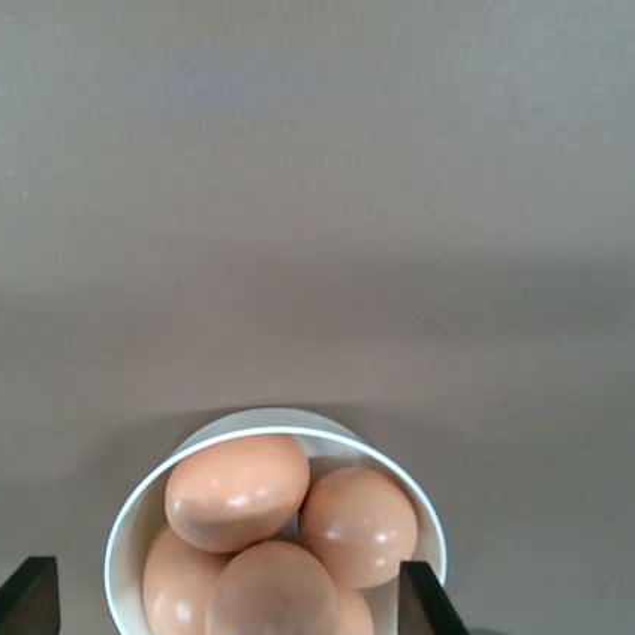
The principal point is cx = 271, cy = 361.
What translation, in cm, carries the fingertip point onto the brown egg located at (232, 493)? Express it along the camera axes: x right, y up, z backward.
-0.2, 1.5, -3.3
